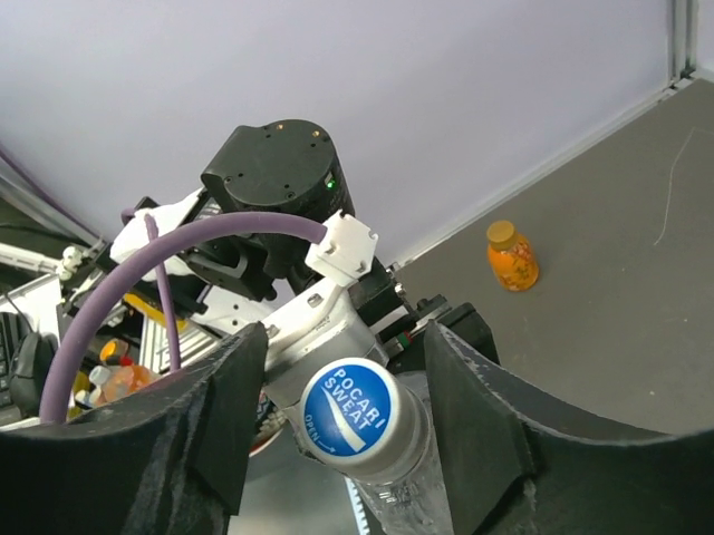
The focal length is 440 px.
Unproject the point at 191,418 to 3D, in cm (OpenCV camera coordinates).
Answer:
(-3.0, 2.6, 7.8)

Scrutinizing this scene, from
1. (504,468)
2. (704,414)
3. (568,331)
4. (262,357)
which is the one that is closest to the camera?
(504,468)

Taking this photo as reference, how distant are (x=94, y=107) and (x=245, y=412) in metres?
0.647

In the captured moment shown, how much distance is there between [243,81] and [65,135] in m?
0.263

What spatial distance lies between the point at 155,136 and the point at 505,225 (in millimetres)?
530

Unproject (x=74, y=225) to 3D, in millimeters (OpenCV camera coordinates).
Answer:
(-441, -71, 676)

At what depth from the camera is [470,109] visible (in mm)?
754

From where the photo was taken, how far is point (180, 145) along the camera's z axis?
664 millimetres

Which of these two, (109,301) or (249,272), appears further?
(249,272)

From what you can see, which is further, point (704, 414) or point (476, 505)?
point (704, 414)

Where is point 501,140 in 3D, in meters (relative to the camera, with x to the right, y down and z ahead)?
(0.269, -0.243, 0.810)

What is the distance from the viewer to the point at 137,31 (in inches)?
21.98

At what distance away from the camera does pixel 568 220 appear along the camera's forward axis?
0.713m

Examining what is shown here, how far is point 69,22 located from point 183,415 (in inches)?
25.72

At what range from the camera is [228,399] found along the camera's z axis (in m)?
0.098

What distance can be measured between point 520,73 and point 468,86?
3.76 inches

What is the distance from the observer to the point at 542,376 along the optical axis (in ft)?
1.952

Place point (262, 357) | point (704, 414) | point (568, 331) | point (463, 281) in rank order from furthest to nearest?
point (463, 281)
point (568, 331)
point (704, 414)
point (262, 357)

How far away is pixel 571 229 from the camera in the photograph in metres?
0.701

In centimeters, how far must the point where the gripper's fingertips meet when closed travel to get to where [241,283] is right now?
14.9

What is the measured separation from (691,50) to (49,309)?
1106 millimetres

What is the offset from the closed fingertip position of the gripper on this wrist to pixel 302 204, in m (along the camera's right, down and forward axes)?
(-0.021, -0.050, 0.049)

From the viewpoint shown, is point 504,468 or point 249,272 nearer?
point 504,468

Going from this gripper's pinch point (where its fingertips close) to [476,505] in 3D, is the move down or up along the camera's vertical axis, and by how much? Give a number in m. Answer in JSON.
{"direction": "down", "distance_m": 0.027}

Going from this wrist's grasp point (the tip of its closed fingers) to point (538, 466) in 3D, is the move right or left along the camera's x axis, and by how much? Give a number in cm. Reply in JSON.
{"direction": "right", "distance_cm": 2.9}

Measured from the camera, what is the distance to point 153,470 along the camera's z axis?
0.062 metres

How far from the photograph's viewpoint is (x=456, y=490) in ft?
0.338
